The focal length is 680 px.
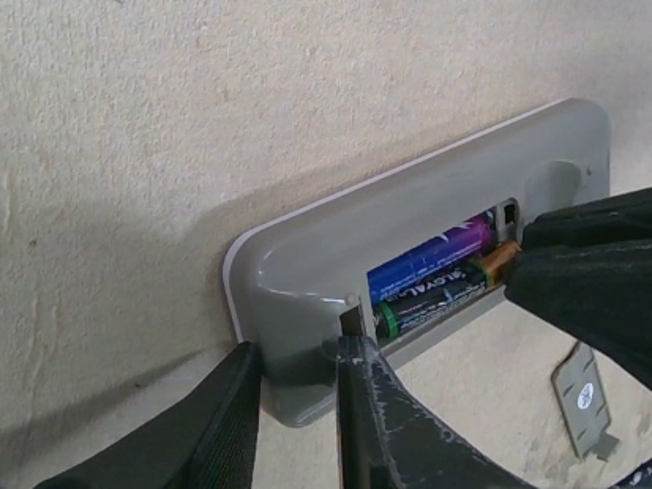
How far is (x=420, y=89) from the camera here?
7.02 inches

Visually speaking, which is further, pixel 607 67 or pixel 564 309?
pixel 607 67

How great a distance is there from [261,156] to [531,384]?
14.7 cm

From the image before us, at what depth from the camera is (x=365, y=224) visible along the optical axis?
0.500ft

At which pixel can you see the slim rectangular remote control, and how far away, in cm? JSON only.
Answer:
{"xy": [311, 270], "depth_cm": 14.5}

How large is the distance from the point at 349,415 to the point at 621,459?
0.810 ft

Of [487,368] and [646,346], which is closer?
[646,346]

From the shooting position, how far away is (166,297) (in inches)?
5.80

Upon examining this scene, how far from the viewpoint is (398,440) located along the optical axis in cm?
9.1

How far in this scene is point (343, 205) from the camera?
15.4 centimetres

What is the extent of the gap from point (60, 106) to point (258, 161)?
4.4 centimetres

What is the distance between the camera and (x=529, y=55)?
20.2cm

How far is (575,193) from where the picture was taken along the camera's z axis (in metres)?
0.19

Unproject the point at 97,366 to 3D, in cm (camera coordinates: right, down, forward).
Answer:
(-4.7, 2.5, 14.2)

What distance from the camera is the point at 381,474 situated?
8.1cm

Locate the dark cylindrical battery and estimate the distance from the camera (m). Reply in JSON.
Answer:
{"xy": [427, 308], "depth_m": 0.167}

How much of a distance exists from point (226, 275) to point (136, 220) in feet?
0.08

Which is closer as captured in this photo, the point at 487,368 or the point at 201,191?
the point at 201,191

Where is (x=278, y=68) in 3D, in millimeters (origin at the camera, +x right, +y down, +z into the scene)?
(-10, -39, 151)
